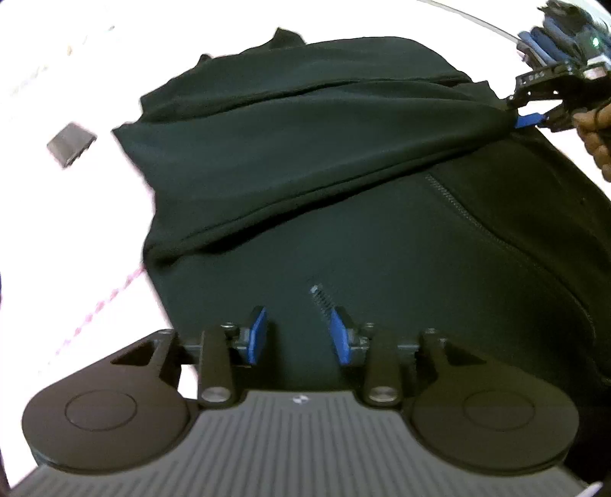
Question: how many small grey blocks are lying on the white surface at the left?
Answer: there's just one.

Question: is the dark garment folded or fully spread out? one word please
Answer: folded

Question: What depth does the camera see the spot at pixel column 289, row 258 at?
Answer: 21.8 cm

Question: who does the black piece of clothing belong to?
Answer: i can't tell who owns it from a photo.

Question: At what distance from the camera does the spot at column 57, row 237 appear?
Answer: 25.4 cm

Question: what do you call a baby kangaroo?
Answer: a joey

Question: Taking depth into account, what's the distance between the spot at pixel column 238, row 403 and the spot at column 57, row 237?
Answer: 33.5 cm

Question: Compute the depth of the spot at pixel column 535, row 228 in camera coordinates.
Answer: 21.0 cm

